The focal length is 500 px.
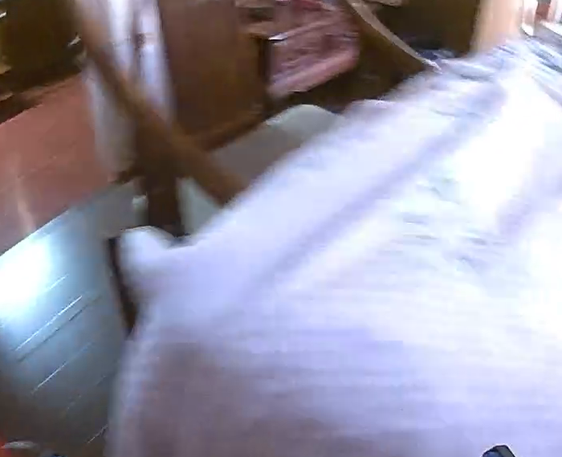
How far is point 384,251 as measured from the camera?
21.6 centimetres

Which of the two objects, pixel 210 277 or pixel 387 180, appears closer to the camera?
pixel 210 277

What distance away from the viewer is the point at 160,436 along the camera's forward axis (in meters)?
0.198

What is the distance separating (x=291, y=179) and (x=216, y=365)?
12.2cm

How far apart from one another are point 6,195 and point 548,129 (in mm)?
2045

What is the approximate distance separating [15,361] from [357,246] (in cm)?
116.5

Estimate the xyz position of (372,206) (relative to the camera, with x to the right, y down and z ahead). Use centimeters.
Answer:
(4.5, -1.1, 24.1)

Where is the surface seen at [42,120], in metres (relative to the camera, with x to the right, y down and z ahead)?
(-1.287, -0.638, 2.463)

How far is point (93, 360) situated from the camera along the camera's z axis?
110.5 centimetres

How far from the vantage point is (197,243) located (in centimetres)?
22.4

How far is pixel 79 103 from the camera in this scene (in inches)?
102.86

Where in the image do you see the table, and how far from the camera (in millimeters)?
[396,364], 169 millimeters

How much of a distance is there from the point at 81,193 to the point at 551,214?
6.102 ft

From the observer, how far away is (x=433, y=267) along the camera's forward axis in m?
0.213

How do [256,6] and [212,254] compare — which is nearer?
[212,254]

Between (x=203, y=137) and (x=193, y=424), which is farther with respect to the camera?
(x=203, y=137)

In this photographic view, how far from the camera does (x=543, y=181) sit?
0.308m

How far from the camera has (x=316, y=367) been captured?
16.7 cm
